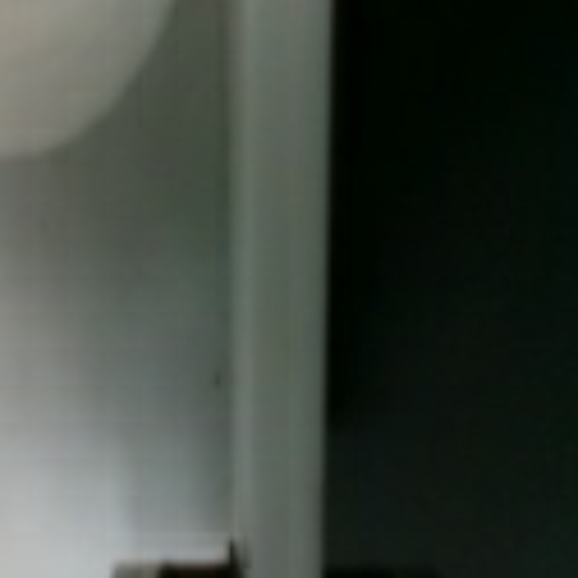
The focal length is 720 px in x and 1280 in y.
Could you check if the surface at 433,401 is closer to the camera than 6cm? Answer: No
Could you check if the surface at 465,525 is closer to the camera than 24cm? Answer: Yes
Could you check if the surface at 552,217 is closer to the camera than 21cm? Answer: Yes
